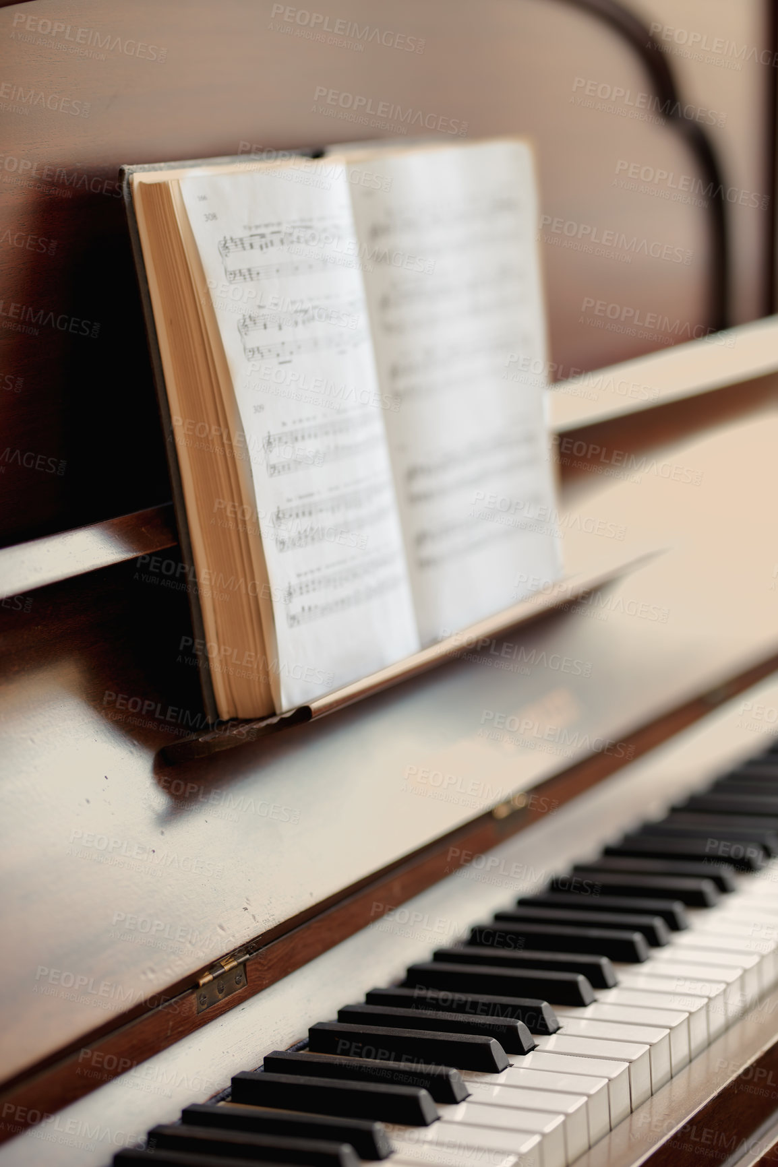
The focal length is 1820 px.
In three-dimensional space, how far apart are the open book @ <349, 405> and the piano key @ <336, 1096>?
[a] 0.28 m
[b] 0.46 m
[a] 0.28 m

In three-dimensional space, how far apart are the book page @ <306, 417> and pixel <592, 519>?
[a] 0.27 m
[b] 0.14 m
[a] 0.27 m

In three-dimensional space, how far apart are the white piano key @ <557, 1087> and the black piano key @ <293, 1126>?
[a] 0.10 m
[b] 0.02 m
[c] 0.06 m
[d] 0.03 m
[a] 0.10 m

